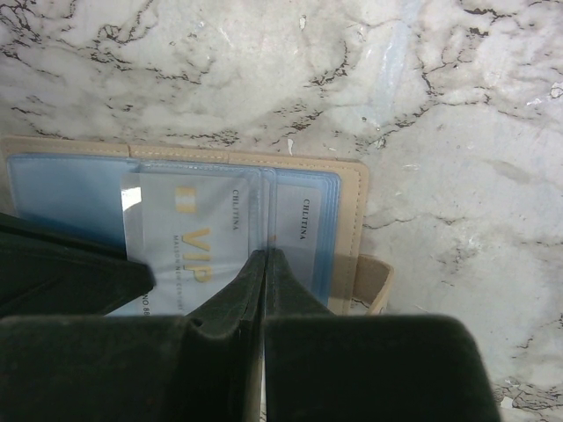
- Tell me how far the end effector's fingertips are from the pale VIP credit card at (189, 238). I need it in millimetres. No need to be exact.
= 37
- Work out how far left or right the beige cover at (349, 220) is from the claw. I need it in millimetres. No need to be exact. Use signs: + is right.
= +34
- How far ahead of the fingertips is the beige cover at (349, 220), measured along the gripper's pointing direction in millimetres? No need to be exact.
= 12
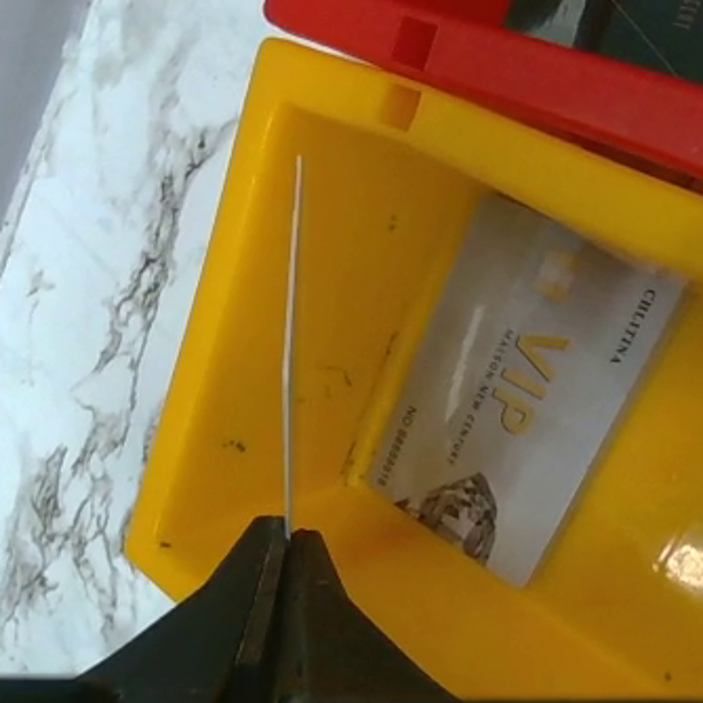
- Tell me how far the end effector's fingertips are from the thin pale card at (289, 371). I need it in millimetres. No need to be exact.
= 56
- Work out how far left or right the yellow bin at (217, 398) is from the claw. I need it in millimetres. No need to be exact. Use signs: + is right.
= -16
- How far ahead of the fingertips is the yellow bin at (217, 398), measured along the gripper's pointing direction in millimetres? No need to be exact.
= 44
